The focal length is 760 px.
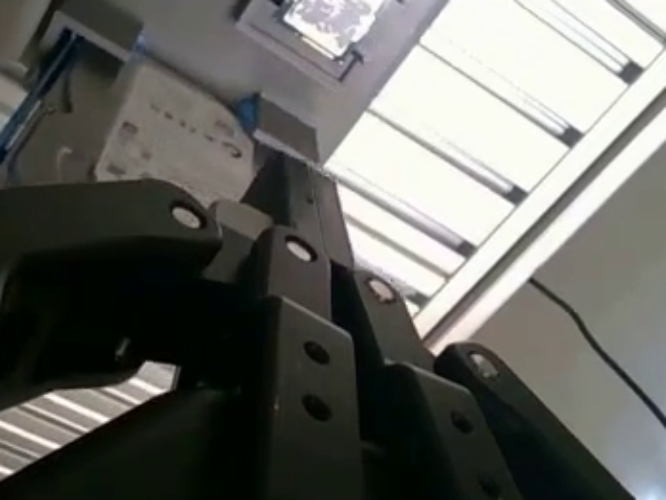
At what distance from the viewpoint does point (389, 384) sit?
100 millimetres

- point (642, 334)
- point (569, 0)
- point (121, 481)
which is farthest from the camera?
point (642, 334)

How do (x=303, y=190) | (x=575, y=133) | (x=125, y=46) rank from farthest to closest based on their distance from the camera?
(x=575, y=133) → (x=125, y=46) → (x=303, y=190)

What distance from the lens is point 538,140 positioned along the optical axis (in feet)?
1.249

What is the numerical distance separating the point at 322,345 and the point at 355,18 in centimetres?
25.2

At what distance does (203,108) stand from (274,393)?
259 mm

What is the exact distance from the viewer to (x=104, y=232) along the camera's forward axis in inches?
3.72

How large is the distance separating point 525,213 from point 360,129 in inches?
3.98

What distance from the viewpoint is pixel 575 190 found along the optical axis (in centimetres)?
39.8

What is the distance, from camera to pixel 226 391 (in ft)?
0.294

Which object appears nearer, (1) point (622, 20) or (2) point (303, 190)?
(2) point (303, 190)

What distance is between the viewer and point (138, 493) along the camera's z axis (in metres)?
0.070

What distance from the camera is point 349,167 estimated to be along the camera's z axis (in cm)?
38.0

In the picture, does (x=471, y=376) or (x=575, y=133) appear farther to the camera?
(x=575, y=133)

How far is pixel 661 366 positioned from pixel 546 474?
4.337ft

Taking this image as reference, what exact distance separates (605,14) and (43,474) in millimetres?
342

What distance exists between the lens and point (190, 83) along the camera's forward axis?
0.334 meters

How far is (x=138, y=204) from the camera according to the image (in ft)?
0.344

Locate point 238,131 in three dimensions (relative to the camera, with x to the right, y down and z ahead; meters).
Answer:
(-0.042, -0.052, 0.329)

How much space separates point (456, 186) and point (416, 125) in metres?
0.041

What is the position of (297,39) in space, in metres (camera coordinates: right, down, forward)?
(-0.016, -0.091, 0.325)

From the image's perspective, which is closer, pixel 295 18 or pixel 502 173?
pixel 295 18

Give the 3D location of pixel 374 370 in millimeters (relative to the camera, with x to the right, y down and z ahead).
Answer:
(5, 16, 104)
